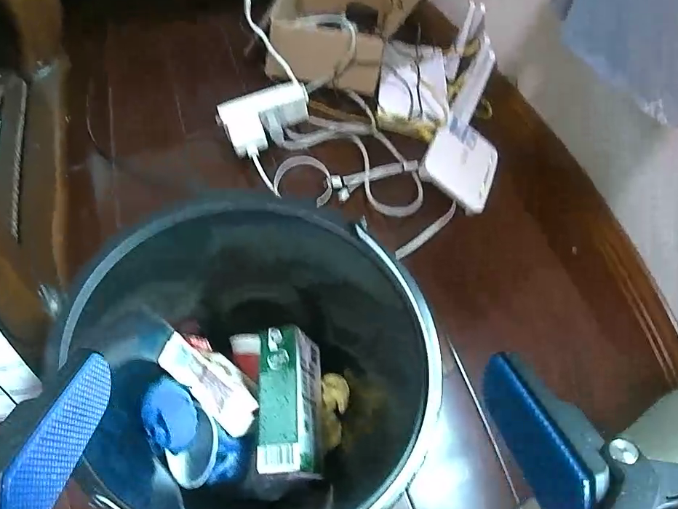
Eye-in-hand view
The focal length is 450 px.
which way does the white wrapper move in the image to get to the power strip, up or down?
Up
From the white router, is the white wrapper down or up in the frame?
Down
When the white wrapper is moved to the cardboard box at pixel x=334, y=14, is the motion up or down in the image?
Up
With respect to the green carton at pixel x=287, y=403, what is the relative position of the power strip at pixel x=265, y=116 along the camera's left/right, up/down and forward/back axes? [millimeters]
37 millimeters left / 309 millimeters up / 287 millimeters forward
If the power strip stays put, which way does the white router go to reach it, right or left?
Left
